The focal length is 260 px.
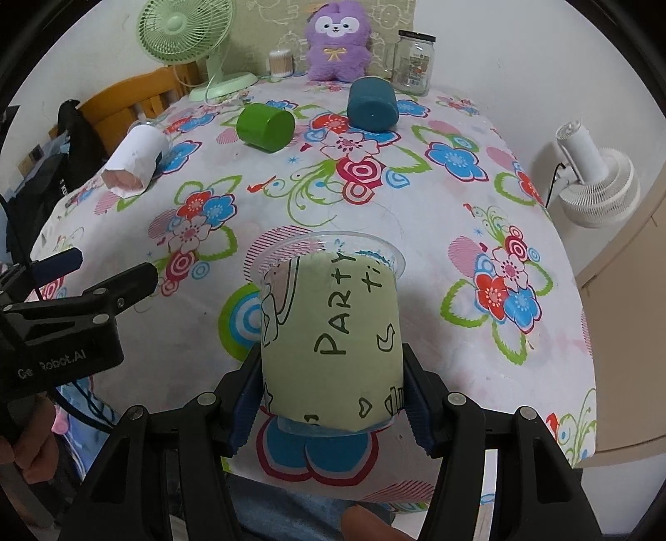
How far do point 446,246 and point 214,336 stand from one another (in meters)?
0.181

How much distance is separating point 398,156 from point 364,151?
0.129 feet

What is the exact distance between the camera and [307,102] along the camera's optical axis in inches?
13.50

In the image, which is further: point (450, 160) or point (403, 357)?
point (450, 160)

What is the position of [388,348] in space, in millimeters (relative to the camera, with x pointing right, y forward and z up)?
(21, 88, -23)

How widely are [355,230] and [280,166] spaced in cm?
11.6

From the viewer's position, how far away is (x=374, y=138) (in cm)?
26.9

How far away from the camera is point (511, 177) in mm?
249

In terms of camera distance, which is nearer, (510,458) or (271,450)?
(510,458)

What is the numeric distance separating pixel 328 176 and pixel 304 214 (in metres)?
0.057

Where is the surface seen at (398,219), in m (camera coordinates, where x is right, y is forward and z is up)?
(0.055, 0.200, 0.053)

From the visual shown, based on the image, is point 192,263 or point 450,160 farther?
point 450,160

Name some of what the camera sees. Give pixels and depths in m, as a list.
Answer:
- cup (333,341): 0.082 m
- worktop (479,333): 0.150 m

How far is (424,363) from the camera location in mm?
142

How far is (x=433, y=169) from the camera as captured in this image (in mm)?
241

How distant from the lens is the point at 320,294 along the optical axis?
0.089 meters

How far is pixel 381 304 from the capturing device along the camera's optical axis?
9.3 centimetres

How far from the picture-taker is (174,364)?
0.453 ft
